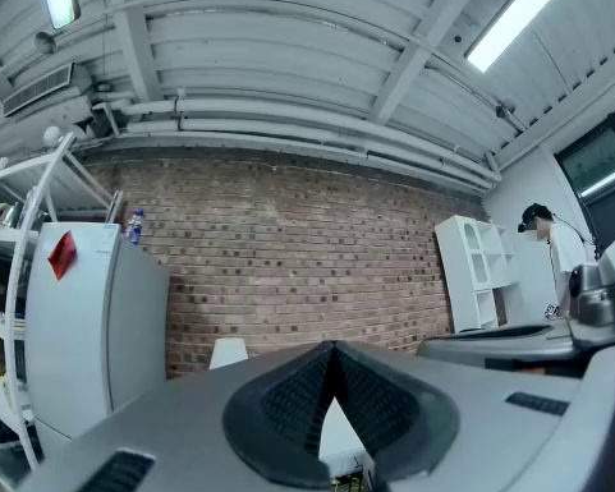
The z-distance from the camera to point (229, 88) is 4.3 ft.
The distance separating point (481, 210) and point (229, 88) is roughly 10.5 ft.
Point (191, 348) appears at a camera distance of 3.3 ft.
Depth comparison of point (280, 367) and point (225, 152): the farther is point (225, 152).
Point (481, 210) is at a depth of 6.5 ft.
